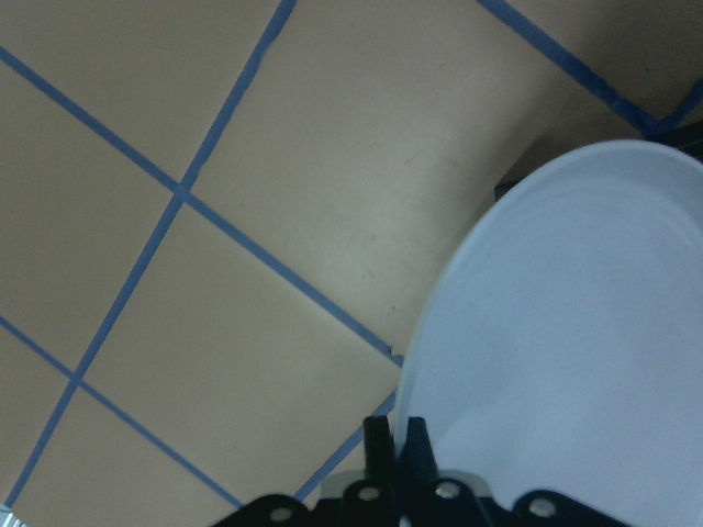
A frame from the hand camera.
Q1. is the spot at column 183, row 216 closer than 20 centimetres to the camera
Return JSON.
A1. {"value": false}

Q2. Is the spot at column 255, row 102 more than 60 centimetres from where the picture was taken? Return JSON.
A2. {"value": false}

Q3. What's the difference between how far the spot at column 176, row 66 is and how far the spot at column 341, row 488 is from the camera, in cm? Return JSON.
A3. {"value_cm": 24.8}

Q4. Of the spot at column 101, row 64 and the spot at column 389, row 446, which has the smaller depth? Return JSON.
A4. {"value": "spot at column 389, row 446"}

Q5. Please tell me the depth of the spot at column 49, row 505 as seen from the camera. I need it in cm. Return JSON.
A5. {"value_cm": 55.7}

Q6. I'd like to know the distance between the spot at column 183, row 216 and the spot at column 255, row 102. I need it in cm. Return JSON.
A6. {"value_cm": 11.0}

